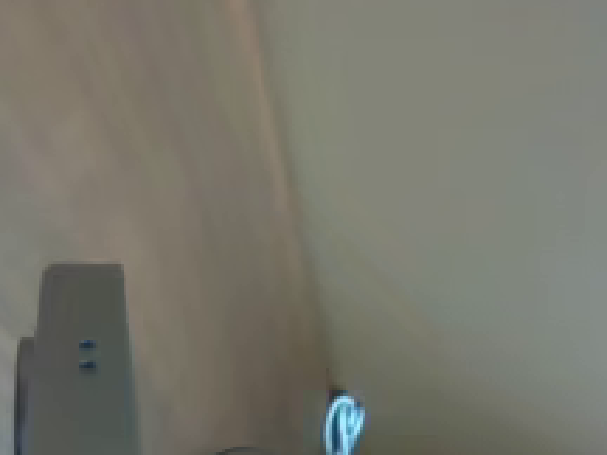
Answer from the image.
- Next: depth of pixel (285, 453) minus depth of pixel (383, 102). Use cm.
- Around 33.1 centimetres.
- Is it the case that pixel (422, 330) lies farther from the camera than pixel (355, 32)? Write 1 for yes and 0 for no.
- 1
- distance from camera to pixel (195, 29) (cm)?
- Around 46.0 centimetres.
- At what distance from the camera does pixel (226, 169) appear (cm)?
- Around 54.5 centimetres.
- Now find how far pixel (355, 32) is from pixel (293, 341). Use cm.
- Around 34.7 centimetres.
